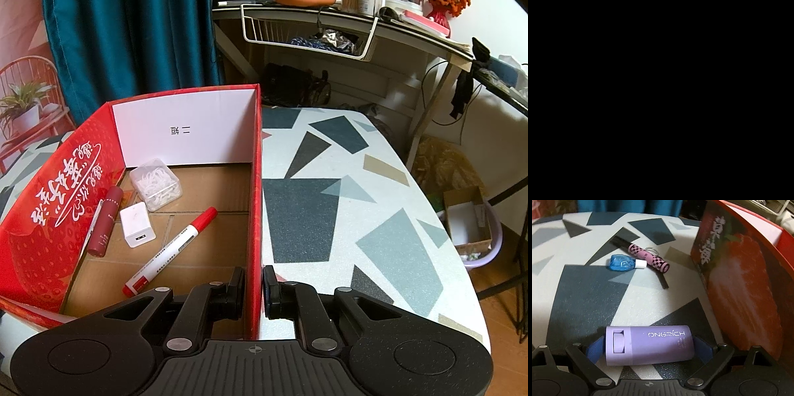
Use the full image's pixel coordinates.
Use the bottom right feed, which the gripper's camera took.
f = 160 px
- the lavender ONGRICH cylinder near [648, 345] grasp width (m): 0.036
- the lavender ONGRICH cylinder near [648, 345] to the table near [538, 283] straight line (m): 0.187
